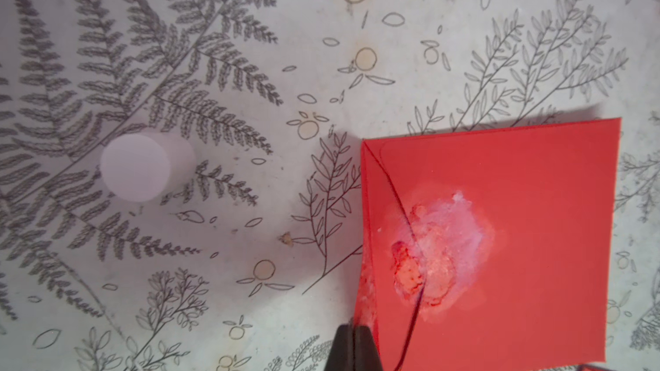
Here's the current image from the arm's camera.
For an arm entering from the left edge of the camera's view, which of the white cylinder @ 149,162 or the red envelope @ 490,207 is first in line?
the white cylinder

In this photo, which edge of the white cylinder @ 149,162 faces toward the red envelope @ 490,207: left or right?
right

